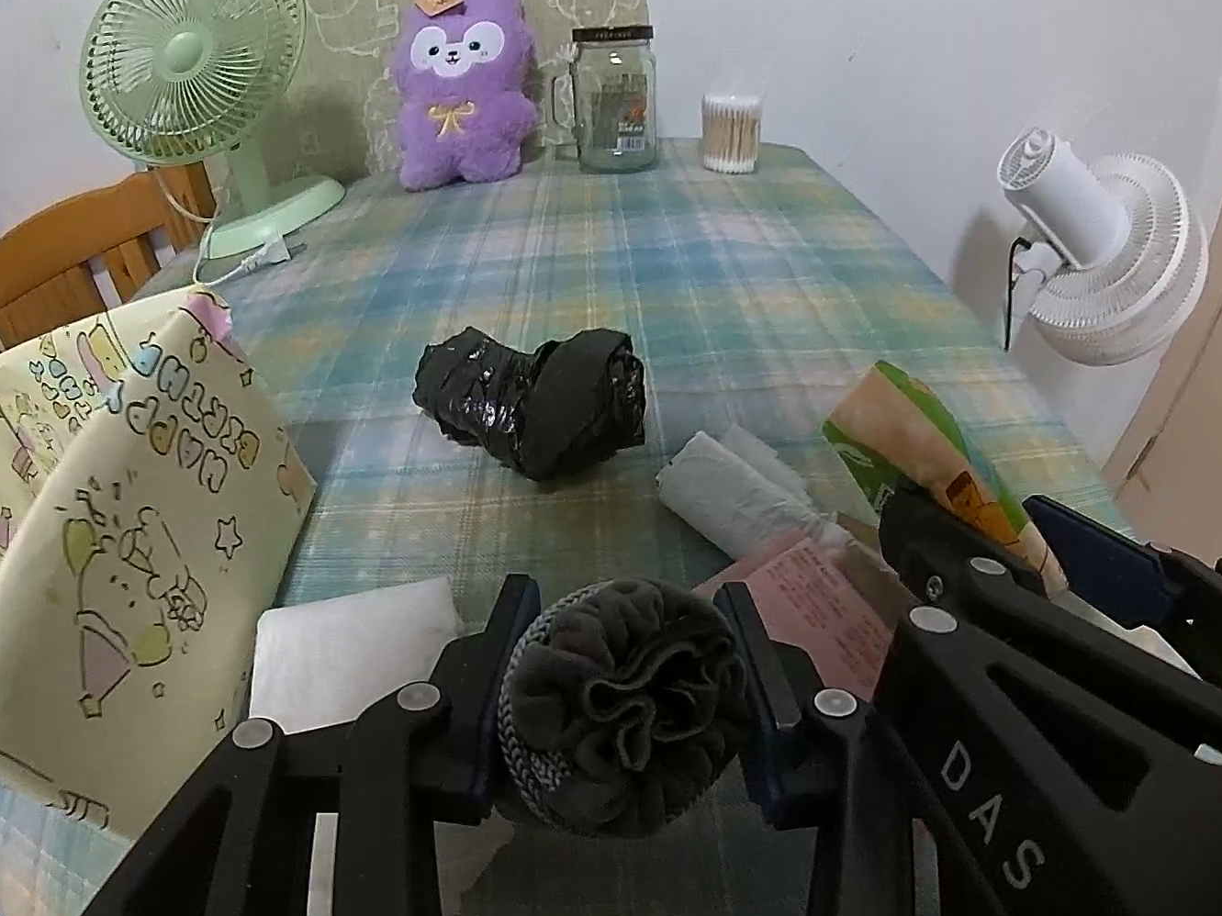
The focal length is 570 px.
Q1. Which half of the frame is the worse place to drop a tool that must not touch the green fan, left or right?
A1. left

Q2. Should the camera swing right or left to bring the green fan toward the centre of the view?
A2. left

